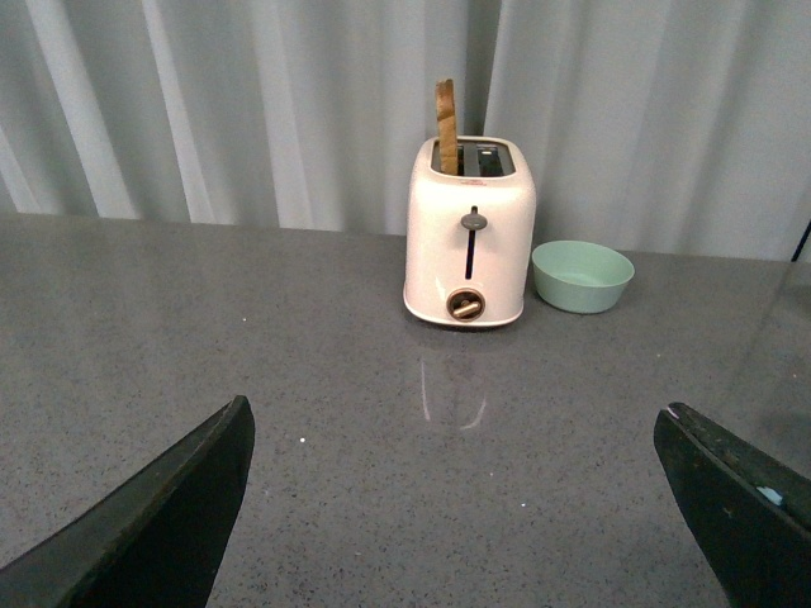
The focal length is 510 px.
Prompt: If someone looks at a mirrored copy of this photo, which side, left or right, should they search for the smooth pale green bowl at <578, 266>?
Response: Left

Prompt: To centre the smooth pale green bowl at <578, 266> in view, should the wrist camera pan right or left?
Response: Right

